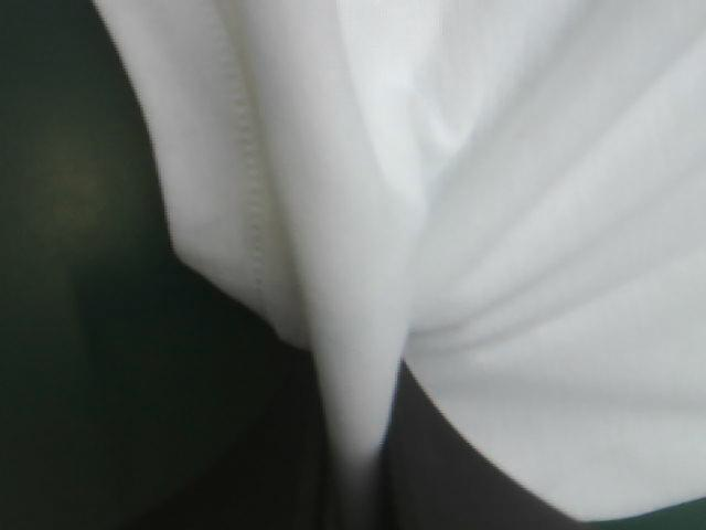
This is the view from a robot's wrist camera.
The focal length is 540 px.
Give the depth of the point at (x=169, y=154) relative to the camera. roughly 95 mm
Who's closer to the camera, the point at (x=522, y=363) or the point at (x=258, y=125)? the point at (x=258, y=125)
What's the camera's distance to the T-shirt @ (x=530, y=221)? roughly 110 mm
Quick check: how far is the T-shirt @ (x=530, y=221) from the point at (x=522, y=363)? roughly 31 mm
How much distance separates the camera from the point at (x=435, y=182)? roughly 104 mm
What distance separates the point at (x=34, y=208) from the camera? roughly 100 mm
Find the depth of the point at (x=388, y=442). roughly 79 mm
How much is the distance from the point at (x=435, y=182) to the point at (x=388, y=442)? roughly 48 mm
